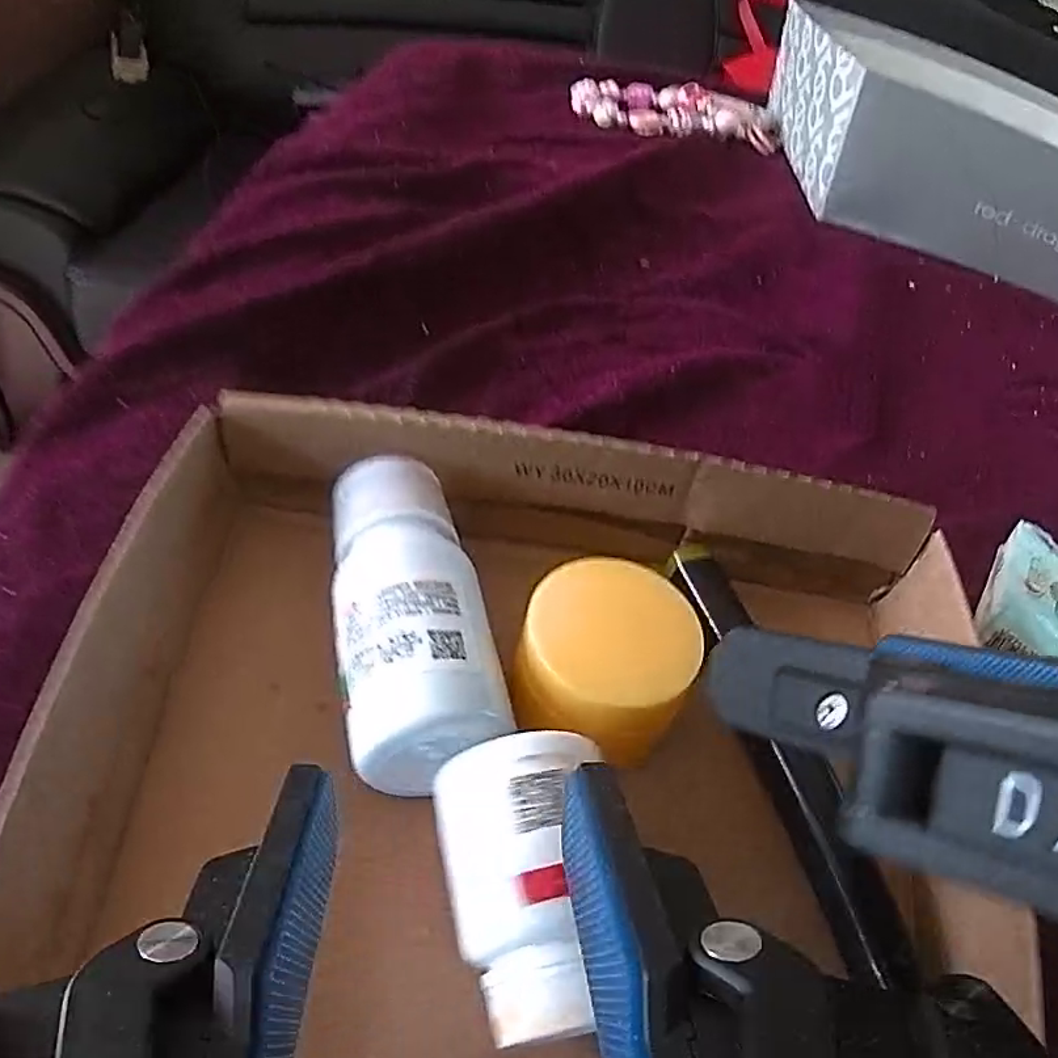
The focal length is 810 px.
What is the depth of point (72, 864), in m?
0.148
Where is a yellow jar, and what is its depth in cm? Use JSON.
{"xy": [606, 657], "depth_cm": 16.2}
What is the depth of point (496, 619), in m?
0.203
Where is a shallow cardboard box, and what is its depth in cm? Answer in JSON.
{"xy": [123, 619], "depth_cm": 16.6}
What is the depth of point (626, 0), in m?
1.013
